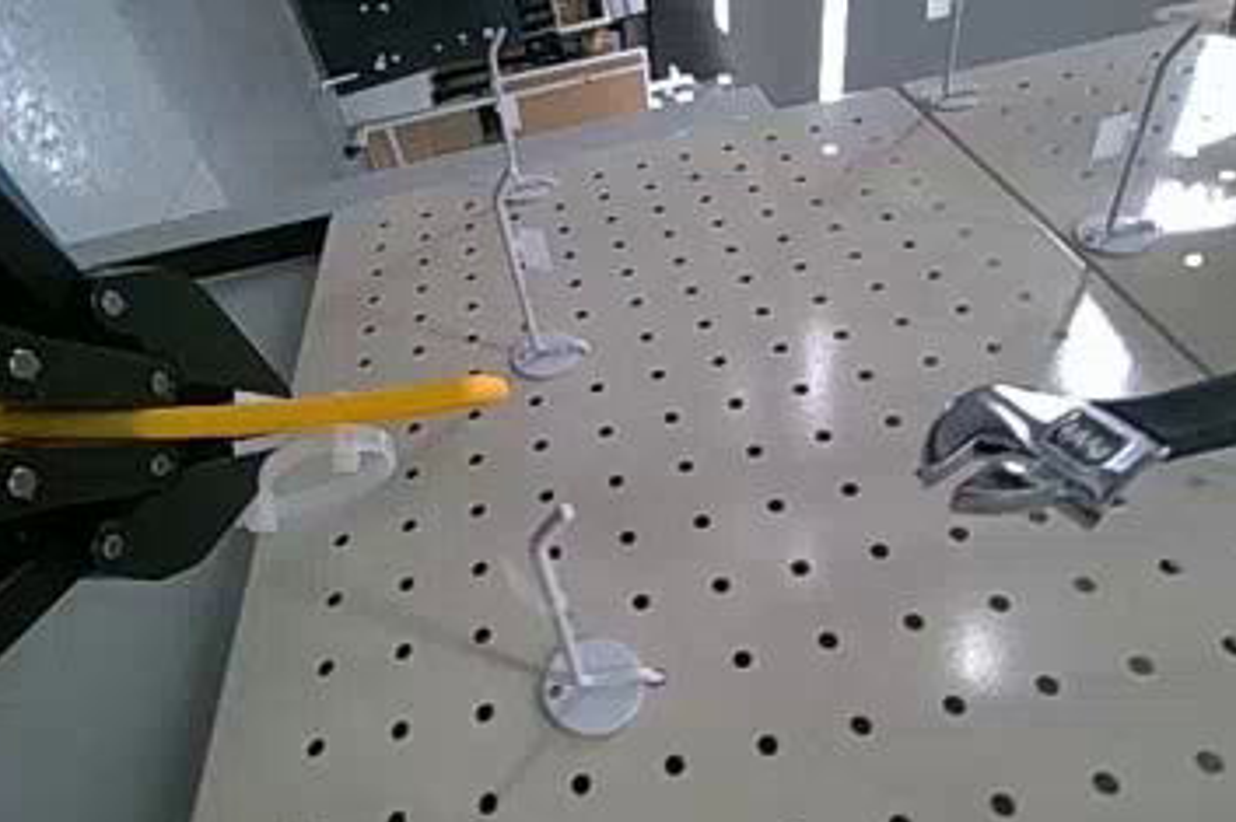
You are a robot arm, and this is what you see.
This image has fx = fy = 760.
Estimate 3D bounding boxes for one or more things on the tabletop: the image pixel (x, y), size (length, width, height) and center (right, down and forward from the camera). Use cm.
white metal hook: [561, 515]; [1.4, 0.6, 10.1]; [-1.1, 6.0, 20.9] cm

